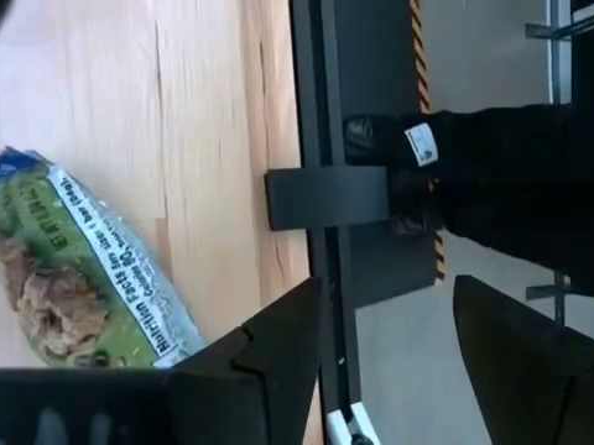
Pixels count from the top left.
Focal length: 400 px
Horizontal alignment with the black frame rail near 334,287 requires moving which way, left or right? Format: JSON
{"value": "left"}
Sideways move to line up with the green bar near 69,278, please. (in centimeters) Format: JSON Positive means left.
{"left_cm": 9.0}
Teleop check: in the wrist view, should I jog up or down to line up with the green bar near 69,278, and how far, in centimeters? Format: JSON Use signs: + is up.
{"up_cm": 0.4}
